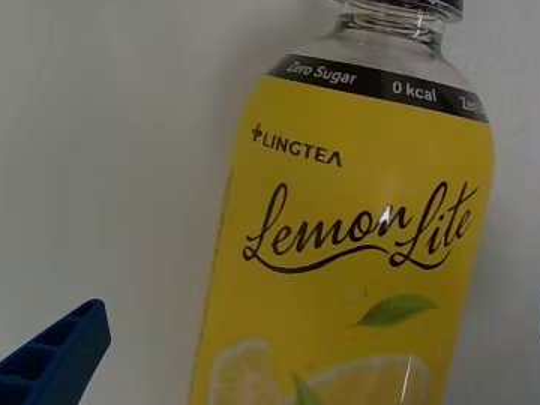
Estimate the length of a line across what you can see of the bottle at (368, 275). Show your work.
True span ≈ 5.7 cm
Edge pixels: (217, 248), (465, 293)
Apparent span = √((465 - 217)² + (293 - 248)²) = 252 px
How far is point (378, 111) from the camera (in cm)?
11.8
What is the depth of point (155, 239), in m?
0.175
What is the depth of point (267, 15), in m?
0.173
